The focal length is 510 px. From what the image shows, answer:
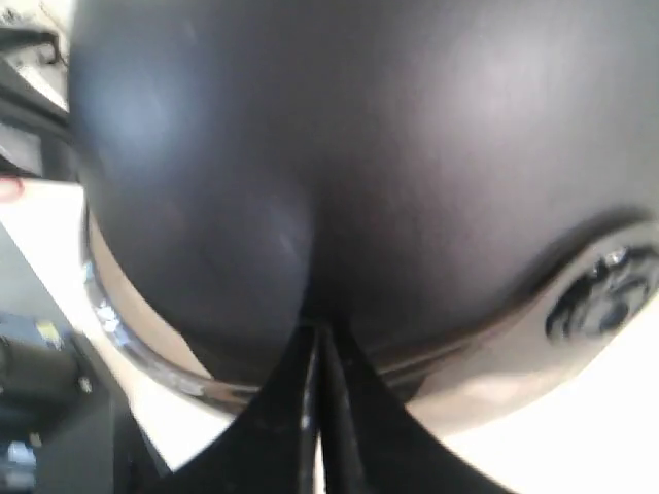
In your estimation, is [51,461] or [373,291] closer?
[373,291]

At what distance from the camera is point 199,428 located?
49.5 centimetres

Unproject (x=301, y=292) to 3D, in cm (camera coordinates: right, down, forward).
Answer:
(-0.6, 1.6, 11.8)

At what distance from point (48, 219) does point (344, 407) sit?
77.1cm

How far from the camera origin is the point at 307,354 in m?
0.099

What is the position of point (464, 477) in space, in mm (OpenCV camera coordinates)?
(17, 31, 63)

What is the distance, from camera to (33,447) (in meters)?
0.527

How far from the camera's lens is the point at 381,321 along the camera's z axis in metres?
0.117

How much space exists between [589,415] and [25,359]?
499 millimetres

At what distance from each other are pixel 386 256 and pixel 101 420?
1.646 ft

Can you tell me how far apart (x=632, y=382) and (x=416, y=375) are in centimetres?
32.9

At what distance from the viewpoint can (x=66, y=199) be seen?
745 mm

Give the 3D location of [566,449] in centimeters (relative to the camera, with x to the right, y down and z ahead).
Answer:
(17.1, 16.1, 36.8)

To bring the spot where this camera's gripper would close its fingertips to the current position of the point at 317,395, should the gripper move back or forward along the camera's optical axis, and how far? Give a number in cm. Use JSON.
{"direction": "back", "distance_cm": 2.4}

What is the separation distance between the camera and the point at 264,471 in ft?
0.206

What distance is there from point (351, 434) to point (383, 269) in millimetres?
46

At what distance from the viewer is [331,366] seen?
96 mm

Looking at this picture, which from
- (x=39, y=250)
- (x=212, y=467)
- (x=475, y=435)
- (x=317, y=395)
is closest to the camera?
(x=212, y=467)

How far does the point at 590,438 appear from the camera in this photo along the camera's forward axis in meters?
0.365

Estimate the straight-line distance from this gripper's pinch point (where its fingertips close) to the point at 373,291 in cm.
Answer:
2.1

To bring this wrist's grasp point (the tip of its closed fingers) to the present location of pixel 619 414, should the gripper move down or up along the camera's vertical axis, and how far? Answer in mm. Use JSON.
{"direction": "down", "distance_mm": 103}

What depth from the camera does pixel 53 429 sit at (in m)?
0.528

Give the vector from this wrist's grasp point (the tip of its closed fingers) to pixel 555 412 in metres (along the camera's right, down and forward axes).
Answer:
(0.170, 0.107, 0.261)

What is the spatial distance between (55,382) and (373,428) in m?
0.535

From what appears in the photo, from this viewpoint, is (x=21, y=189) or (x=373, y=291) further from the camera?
(x=21, y=189)

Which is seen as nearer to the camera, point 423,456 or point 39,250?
point 423,456

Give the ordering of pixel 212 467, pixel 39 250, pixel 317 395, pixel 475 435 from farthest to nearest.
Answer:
pixel 39 250 → pixel 475 435 → pixel 317 395 → pixel 212 467
